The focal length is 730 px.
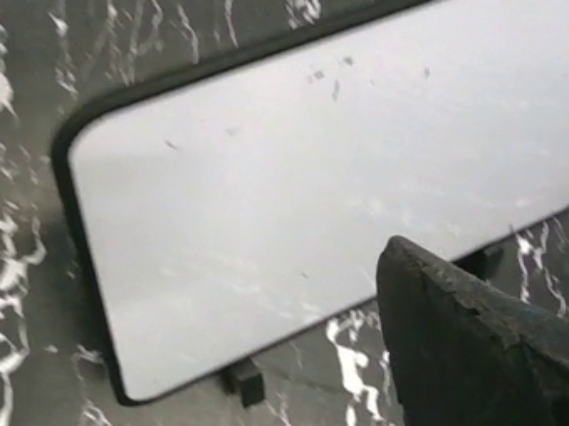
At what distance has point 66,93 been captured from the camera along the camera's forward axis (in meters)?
0.386

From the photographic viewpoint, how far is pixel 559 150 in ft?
1.272

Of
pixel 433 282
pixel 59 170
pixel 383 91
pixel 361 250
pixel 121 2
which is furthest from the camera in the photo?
pixel 121 2

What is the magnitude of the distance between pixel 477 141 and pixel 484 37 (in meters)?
0.069

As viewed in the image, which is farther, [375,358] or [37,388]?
[375,358]

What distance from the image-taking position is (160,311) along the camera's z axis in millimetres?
300

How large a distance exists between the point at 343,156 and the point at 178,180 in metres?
0.073

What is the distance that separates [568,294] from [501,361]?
1.375ft

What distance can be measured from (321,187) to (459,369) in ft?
0.615

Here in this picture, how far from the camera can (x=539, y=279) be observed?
480mm

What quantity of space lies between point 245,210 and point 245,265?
3.8 cm

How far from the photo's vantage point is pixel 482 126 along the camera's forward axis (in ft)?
1.072

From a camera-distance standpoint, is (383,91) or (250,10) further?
(250,10)

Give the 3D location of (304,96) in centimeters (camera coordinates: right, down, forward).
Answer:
(0.6, -3.9, 24.4)

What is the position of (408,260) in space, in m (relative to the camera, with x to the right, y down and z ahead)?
(0.022, 0.008, 0.134)

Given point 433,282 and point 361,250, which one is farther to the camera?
point 361,250

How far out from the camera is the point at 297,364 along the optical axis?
41.8cm

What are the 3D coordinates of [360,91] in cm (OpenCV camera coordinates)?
(2.6, -4.3, 25.9)

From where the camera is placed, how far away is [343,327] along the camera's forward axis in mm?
430

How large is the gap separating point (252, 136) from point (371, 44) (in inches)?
1.96

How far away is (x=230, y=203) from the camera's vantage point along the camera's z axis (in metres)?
0.268

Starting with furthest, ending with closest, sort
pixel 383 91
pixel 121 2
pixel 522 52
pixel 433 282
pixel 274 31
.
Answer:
pixel 274 31 > pixel 121 2 > pixel 522 52 > pixel 383 91 > pixel 433 282

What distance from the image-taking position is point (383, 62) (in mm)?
254
